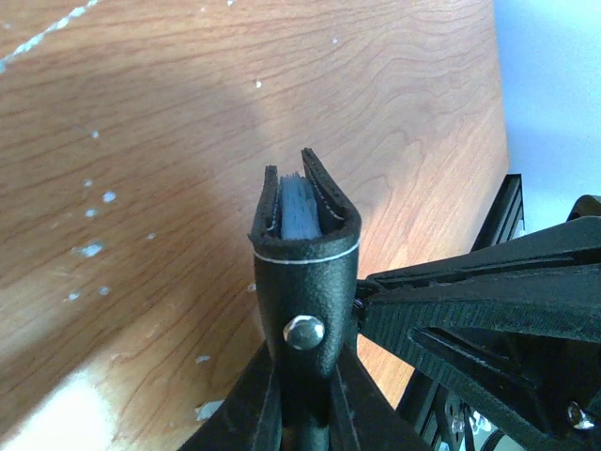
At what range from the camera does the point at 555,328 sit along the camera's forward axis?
0.092 m

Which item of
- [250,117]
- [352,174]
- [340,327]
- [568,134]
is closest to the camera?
[340,327]

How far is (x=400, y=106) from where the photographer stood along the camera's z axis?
0.243 m

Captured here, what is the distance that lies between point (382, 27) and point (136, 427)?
0.777 feet

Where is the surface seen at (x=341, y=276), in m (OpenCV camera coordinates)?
(0.007, 0.008, 0.061)

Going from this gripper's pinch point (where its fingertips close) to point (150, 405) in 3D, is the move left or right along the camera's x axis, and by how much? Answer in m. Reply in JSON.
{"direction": "left", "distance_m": 0.047}

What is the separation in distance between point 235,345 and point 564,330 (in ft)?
0.340

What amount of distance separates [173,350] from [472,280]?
0.314ft

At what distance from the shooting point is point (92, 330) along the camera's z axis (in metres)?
0.100

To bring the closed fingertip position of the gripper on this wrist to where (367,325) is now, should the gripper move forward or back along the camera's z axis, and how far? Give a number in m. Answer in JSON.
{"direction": "forward", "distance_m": 0.021}

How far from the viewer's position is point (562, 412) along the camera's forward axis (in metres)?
0.104

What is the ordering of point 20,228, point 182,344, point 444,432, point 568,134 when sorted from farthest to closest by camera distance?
1. point 568,134
2. point 444,432
3. point 182,344
4. point 20,228

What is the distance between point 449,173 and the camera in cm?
31.9

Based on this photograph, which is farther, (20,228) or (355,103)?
(355,103)

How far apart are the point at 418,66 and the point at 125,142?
230mm

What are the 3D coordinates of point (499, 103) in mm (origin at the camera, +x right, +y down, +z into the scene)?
(253, -154, 456)

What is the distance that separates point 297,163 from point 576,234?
105 millimetres

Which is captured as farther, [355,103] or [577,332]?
[355,103]

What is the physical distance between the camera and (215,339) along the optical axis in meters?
0.131

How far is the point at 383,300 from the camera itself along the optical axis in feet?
0.363

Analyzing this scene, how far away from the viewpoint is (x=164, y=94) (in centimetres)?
11.5

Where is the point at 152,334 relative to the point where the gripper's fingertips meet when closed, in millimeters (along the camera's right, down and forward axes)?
(-46, -1, 18)

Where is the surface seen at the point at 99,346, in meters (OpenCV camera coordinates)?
(-0.055, 0.033, 0.101)

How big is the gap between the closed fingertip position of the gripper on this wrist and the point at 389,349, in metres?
0.036

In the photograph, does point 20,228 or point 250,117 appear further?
point 250,117

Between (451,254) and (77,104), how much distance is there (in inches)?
12.07

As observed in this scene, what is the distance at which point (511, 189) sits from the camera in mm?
532
